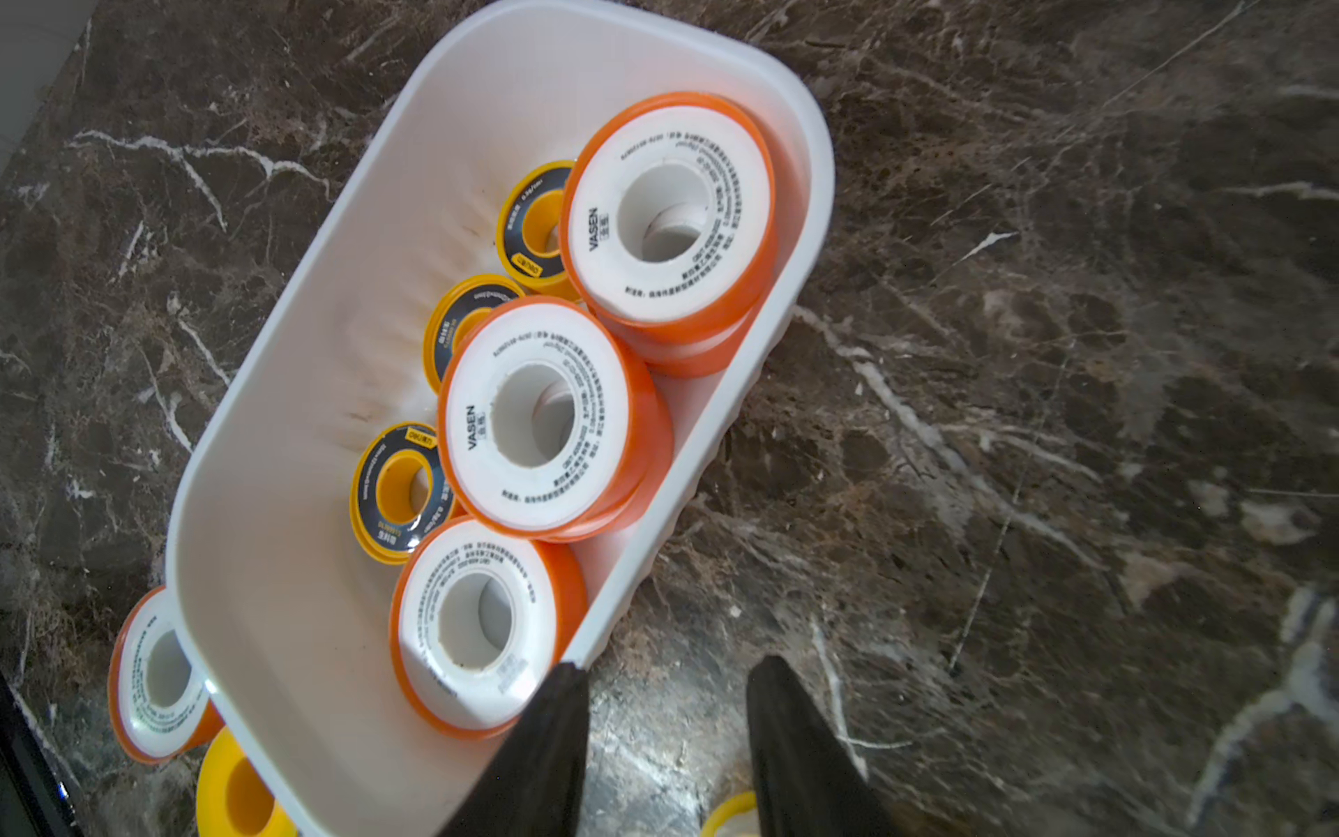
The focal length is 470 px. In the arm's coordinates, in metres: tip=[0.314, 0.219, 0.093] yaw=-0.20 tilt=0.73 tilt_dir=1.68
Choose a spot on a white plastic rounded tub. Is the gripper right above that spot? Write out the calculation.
White plastic rounded tub: at (532, 74)
Where the gripper would land: (729, 614)
Gap right in the picture ≈ -0.065 m
Gap up in the picture ≈ 0.188 m
Picture right, in the arm's axes = (cos(yaw), sin(yaw)) = (cos(-0.20), sin(-0.20)) = (0.980, -0.199)
Picture up, in the arm's axes = (-sin(yaw), cos(yaw)) = (0.199, 0.980)
Move = gap right · picture right + gap up · picture up = -0.065 · (0.980, -0.199) + 0.188 · (0.199, 0.980) = (-0.026, 0.197) m
Target = tip + move = (0.314, 0.219) + (-0.026, 0.197) = (0.288, 0.416) m
Distance to move = √((-0.026)² + 0.197²) = 0.199 m
Lined up (within 0.02 m)? 0.199 ≥ 0.02, so no
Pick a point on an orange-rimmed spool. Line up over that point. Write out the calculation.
Orange-rimmed spool: at (555, 434)
Where the gripper would land: (729, 614)
Gap right in the picture ≈ -0.052 m
Gap up in the picture ≈ 0.058 m
Picture right, in the arm's axes = (cos(yaw), sin(yaw)) = (cos(-0.20), sin(-0.20)) = (0.980, -0.199)
Picture up, in the arm's axes = (-sin(yaw), cos(yaw)) = (0.199, 0.980)
Move = gap right · picture right + gap up · picture up = -0.052 · (0.980, -0.199) + 0.058 · (0.199, 0.980) = (-0.039, 0.067) m
Target = tip + move = (0.314, 0.219) + (-0.039, 0.067) = (0.275, 0.286) m
Distance to move = √((-0.039)² + 0.067²) = 0.078 m
Lined up already (within 0.02 m)? 0.078 ≥ 0.02, so no
